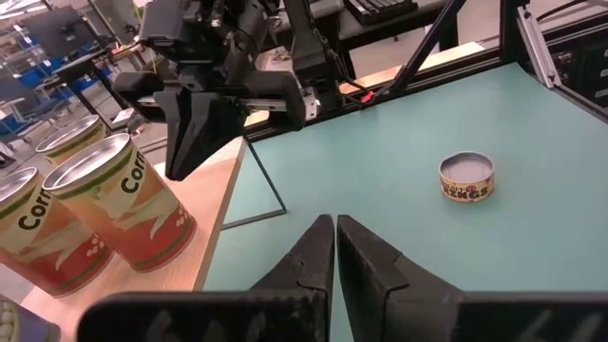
Checking: how far is pixel column 467, row 216 from my camera right now?
(A) 0.37 m
(B) 0.20 m
(C) 0.11 m
(D) 0.06 m
=> A
Is it pixel column 117, row 110 or pixel column 188, row 42 that's farther from the camera?
(A) pixel column 188, row 42
(B) pixel column 117, row 110
=> B
Along the viewing direction, how far away is pixel column 520, row 129?
(A) 0.86 m
(B) 0.45 m
=> B
